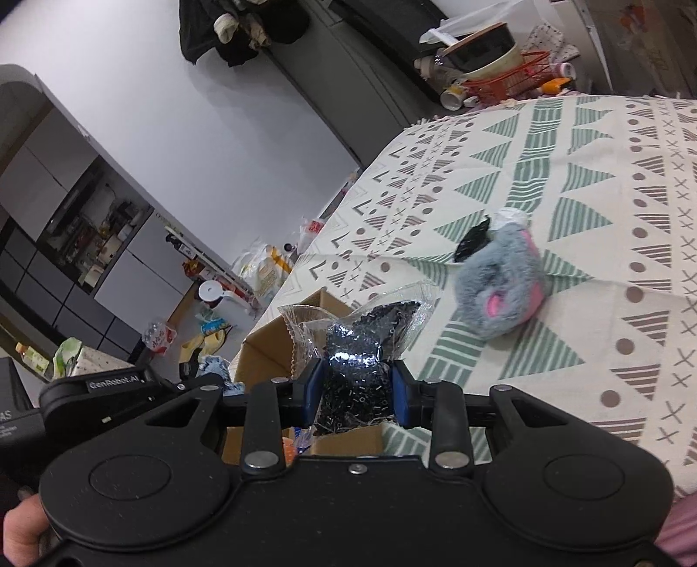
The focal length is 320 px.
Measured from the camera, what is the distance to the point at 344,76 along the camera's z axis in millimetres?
1234

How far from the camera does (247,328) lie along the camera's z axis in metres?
1.54

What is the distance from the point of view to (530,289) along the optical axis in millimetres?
234

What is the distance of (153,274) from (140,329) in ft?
1.49

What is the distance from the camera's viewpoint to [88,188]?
192.0cm

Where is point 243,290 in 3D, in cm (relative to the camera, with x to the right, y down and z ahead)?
(-61.2, 1.9, 167.0)

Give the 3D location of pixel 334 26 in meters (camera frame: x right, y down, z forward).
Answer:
(-0.060, -0.685, 0.651)

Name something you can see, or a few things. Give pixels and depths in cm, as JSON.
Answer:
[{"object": "grey plush", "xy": [505, 288], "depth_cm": 24.6}]

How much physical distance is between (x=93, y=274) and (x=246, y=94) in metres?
1.75

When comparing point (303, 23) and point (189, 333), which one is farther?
point (189, 333)

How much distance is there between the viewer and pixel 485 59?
47.9 cm

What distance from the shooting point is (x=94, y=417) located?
0.401 ft

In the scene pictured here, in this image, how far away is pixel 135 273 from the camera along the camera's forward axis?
2.04 metres

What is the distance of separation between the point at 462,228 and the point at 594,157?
21.3 cm

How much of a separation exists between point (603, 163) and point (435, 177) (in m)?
0.28

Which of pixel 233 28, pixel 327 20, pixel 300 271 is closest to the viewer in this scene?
pixel 300 271

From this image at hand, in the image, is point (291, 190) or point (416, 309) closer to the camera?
point (416, 309)

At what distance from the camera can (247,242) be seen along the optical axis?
4.683ft
